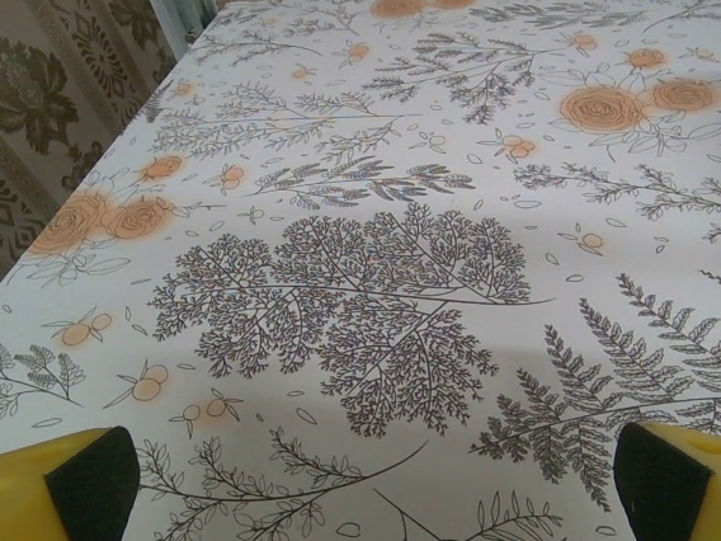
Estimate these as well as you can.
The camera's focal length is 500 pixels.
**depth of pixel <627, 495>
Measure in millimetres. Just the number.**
89

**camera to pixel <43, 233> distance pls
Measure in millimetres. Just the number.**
252

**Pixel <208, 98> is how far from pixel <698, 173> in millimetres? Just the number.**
273

